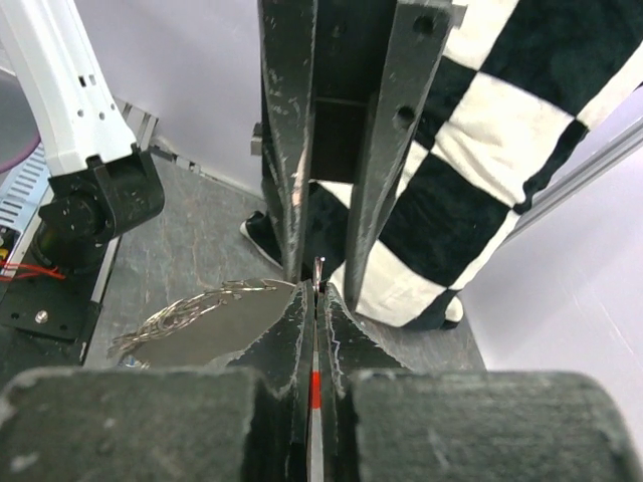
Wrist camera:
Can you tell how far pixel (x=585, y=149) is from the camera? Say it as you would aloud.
Eighty-three centimetres
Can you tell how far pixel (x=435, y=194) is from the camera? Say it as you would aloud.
Fifty-seven centimetres
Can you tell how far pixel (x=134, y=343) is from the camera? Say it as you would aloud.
Forty-four centimetres
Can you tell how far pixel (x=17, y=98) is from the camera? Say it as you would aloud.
Fifty-four centimetres
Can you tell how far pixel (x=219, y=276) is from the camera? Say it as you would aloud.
Fifty-seven centimetres
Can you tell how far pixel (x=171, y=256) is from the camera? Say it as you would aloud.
Fifty-five centimetres
